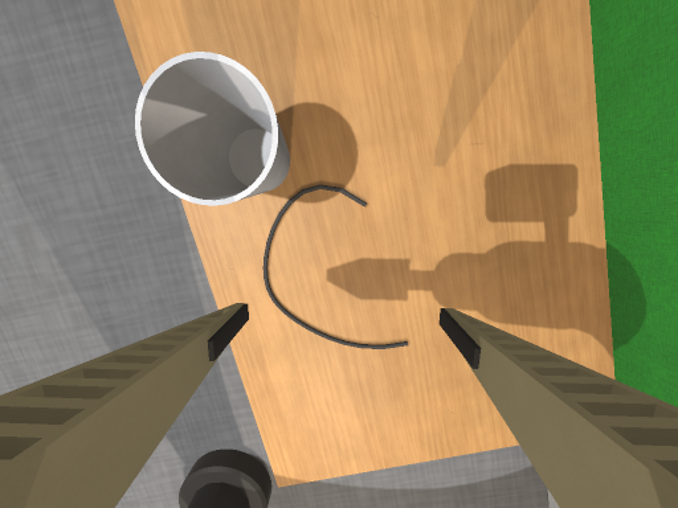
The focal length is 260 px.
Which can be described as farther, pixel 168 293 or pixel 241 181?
pixel 168 293

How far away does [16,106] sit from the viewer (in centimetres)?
22.2

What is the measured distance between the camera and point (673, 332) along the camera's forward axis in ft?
1.438

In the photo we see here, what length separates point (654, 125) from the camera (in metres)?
0.407

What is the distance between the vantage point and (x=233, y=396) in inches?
10.48

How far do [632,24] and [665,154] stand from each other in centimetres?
20.8

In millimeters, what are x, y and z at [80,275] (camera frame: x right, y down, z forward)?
(-242, 20, 247)

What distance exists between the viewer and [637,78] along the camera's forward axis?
0.417 m

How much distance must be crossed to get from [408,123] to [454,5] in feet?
0.289

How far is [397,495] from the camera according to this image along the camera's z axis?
0.283 m

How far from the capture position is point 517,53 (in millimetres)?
204

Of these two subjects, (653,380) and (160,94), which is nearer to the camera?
(160,94)

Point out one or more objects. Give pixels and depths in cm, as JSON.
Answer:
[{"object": "cup", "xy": [209, 130], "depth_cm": 18.8}]

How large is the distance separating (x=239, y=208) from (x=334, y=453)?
0.262 m

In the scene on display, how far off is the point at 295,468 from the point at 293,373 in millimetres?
111

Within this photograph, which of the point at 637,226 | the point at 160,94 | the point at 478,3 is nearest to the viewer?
the point at 160,94

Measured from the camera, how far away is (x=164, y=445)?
0.279 meters

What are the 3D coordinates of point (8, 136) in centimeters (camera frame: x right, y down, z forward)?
(-28.3, -10.0, 22.7)
